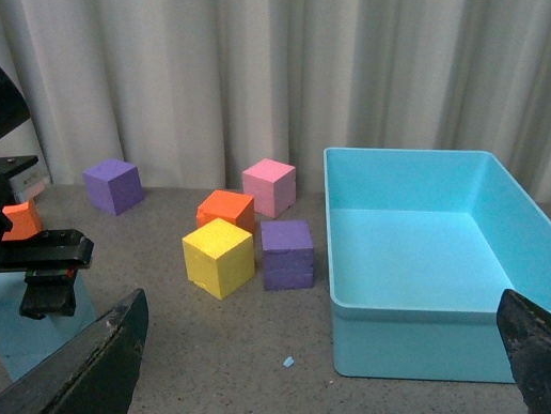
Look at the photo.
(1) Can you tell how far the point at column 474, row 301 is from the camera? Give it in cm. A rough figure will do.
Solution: About 48 cm
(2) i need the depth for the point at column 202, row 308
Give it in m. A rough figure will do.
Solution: About 0.48 m
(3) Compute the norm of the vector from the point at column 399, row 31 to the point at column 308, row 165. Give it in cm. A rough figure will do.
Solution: About 26 cm
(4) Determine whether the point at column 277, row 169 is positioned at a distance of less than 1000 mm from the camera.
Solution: Yes
